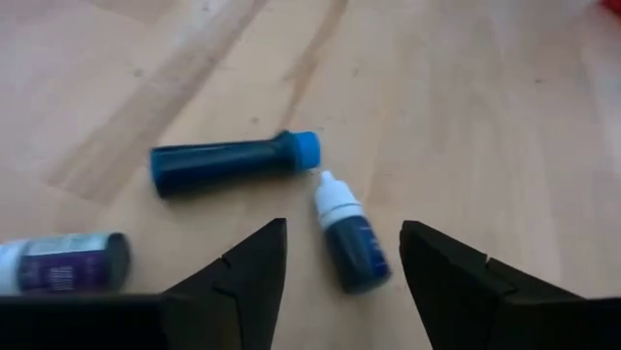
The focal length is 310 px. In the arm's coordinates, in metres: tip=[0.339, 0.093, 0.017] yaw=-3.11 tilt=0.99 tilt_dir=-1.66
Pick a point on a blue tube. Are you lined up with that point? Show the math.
Blue tube: at (233, 159)
Spot straight below the gripper: (336, 240)
Gap right in the picture ≈ -0.042 m
Gap up in the picture ≈ 0.030 m
Picture right, in the arm's axes = (cos(yaw), sin(yaw)) = (cos(-3.11), sin(-3.11)) = (-1.000, -0.032)
Picture up, in the arm's axes = (-sin(yaw), cos(yaw)) = (0.032, -1.000)
Move = gap right × picture right + gap up × picture up = -0.042 × (-1.000, -0.032) + 0.030 × (0.032, -1.000) = (0.043, -0.029) m
Target = tip + move = (0.339, 0.093) + (0.043, -0.029) = (0.382, 0.064) m
Length of the move = √(0.043² + (-0.029)²) = 0.052 m
Lined up (within 0.02 m)? 0.052 ≥ 0.02, so no
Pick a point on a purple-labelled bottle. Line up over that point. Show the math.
Purple-labelled bottle: at (63, 262)
Spot straight below the gripper: (336, 240)
Gap right in the picture ≈ -0.086 m
Gap up in the picture ≈ -0.015 m
Picture right, in the arm's axes = (cos(yaw), sin(yaw)) = (cos(-3.11), sin(-3.11)) = (-1.000, -0.032)
Picture up, in the arm's axes = (-sin(yaw), cos(yaw)) = (0.032, -1.000)
Move = gap right × picture right + gap up × picture up = -0.086 × (-1.000, -0.032) + (-0.015) × (0.032, -1.000) = (0.086, 0.018) m
Target = tip + move = (0.339, 0.093) + (0.086, 0.018) = (0.425, 0.111) m
Length of the move = √(0.086² + 0.018²) = 0.088 m
Lined up before the move (within 0.02 m)? 0.088 ≥ 0.02, so no
